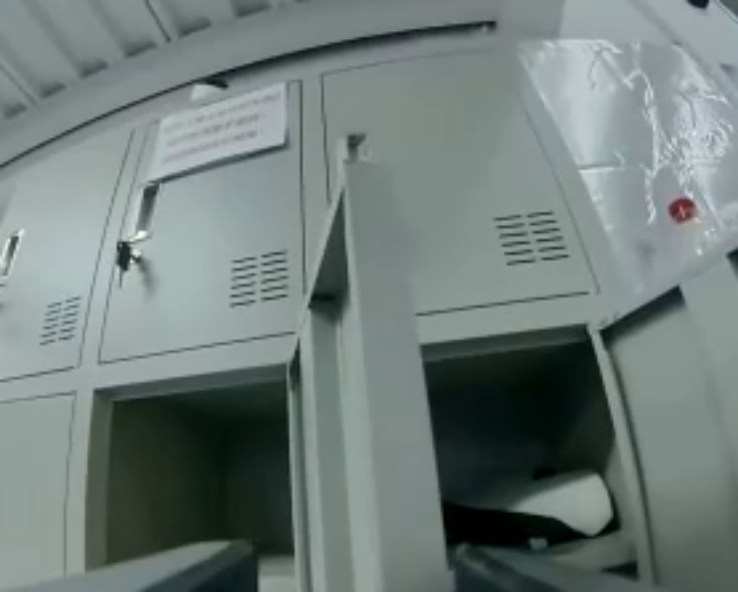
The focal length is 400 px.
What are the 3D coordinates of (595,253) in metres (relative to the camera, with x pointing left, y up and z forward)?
(-0.232, 0.049, 0.386)

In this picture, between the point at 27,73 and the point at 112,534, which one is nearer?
the point at 112,534

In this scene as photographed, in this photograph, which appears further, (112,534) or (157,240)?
(157,240)

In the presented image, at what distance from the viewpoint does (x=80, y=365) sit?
16.34 inches

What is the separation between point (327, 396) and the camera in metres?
0.224

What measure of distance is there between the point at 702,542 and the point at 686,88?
0.748m

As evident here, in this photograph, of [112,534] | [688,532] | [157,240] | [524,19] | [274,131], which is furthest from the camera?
[524,19]

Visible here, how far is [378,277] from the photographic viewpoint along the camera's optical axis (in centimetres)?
12.8

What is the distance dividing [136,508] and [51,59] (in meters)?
1.881

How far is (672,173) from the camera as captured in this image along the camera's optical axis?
1.665ft

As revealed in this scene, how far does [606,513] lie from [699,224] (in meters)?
0.355

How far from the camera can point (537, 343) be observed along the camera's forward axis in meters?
0.372

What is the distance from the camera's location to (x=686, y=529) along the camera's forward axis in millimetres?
232

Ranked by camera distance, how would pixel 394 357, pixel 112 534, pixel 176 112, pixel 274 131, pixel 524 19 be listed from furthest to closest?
pixel 524 19, pixel 176 112, pixel 274 131, pixel 112 534, pixel 394 357

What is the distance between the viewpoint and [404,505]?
9.9 cm

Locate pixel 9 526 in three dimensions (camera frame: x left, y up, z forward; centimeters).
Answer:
(43.7, -26.1, 33.1)

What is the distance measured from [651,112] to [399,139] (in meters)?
0.445

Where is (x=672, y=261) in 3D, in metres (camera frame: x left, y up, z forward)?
(-0.345, 0.049, 0.401)

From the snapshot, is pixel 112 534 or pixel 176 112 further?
pixel 176 112

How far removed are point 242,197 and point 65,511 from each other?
1.383 ft

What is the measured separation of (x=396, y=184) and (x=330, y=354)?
11.10 inches

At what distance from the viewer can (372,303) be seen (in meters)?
0.122

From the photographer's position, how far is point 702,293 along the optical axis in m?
0.247
